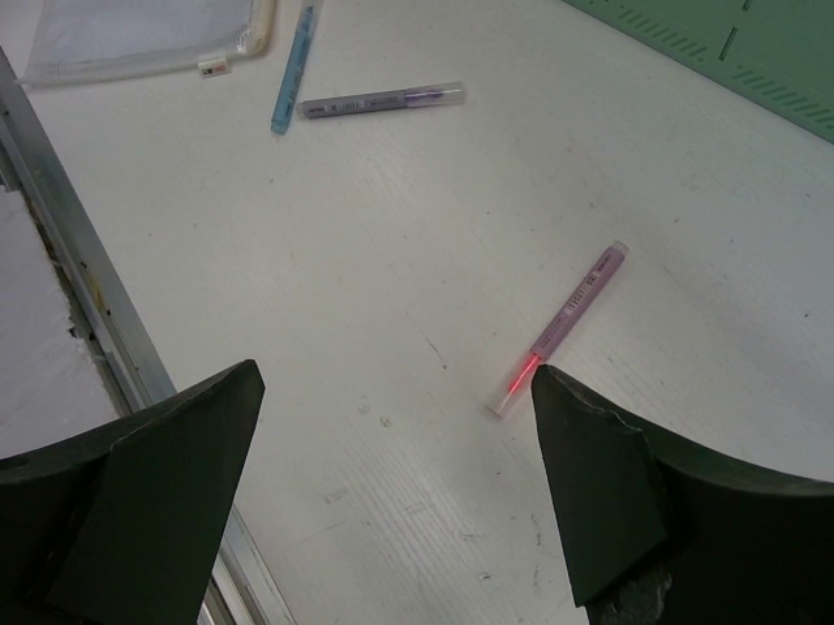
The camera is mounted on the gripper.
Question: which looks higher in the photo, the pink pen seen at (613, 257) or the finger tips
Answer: The pink pen seen at (613, 257).

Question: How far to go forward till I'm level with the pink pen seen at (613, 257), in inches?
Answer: Around 5.0 inches.

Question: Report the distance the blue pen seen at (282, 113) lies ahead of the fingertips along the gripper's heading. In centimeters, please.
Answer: Around 26.3 centimeters.

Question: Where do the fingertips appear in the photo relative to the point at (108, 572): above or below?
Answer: Above.

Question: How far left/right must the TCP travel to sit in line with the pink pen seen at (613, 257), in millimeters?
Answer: 115 millimeters right.

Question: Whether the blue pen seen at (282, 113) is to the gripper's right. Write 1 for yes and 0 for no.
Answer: 0

